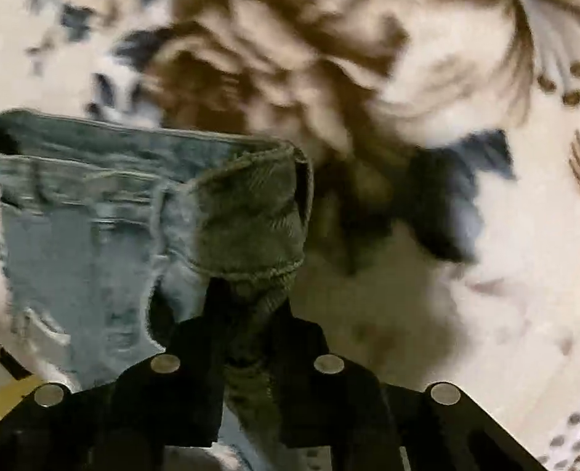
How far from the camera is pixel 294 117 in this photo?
5.90 inches

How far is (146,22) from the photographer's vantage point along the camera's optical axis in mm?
166

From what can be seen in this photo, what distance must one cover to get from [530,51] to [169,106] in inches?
6.45

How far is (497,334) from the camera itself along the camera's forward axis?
0.134 m

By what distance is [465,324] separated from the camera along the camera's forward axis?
139 millimetres

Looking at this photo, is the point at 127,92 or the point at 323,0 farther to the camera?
the point at 127,92

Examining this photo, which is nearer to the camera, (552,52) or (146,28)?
(552,52)

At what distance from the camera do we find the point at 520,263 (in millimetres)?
124

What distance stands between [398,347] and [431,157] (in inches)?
3.17

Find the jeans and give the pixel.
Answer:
[100, 205]

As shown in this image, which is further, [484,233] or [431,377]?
[431,377]

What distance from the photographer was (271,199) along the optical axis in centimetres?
12.3

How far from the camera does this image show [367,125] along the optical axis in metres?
0.139

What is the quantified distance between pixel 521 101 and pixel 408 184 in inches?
2.14

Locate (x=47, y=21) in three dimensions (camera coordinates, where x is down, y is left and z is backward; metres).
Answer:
(-0.150, 0.171, -0.198)

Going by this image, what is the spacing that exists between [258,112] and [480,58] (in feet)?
0.307

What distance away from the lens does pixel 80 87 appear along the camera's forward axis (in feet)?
0.643

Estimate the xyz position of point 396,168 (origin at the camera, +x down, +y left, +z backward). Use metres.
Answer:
(-0.025, -0.041, -0.139)
